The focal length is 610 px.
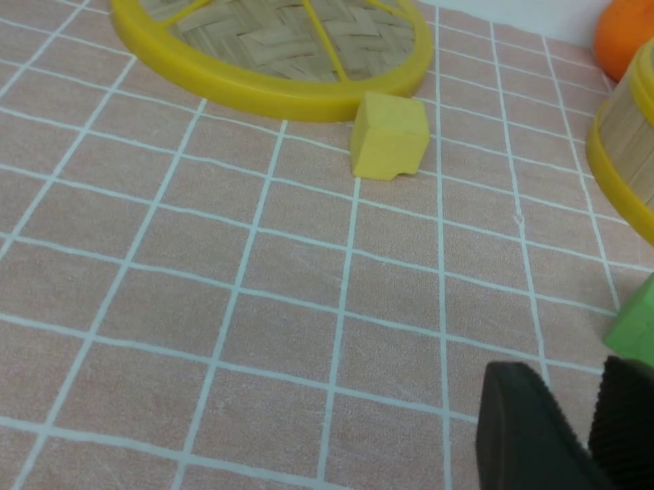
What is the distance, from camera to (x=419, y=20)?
0.448 m

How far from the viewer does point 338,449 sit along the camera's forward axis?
227 mm

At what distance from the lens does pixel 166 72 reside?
1.172 ft

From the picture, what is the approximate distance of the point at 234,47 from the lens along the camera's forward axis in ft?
1.197

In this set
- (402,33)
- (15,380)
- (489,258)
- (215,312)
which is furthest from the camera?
(402,33)

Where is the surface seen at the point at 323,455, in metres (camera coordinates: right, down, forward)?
(-0.001, 0.077, 0.224)

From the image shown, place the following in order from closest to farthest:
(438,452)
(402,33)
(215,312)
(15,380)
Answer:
(15,380) < (438,452) < (215,312) < (402,33)

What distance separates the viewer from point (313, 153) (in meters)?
0.349

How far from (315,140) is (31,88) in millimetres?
154

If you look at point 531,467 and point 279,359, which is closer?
point 531,467

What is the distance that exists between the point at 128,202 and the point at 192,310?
69mm

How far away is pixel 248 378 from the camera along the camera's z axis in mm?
239

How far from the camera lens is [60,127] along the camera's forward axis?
1.022 ft

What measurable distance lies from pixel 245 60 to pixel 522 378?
0.299 metres

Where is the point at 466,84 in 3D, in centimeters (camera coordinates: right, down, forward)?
(10.1, -11.6, 44.5)

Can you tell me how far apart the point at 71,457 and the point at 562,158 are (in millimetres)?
340

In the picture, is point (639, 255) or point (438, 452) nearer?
point (438, 452)

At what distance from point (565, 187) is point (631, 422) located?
11.94 inches

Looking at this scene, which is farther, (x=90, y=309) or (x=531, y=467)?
(x=90, y=309)

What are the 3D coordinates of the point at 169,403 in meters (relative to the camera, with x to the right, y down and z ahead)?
(-0.057, 0.058, 0.224)

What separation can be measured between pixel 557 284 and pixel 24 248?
0.255 meters

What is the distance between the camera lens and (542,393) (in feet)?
0.333

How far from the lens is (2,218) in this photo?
0.264 metres
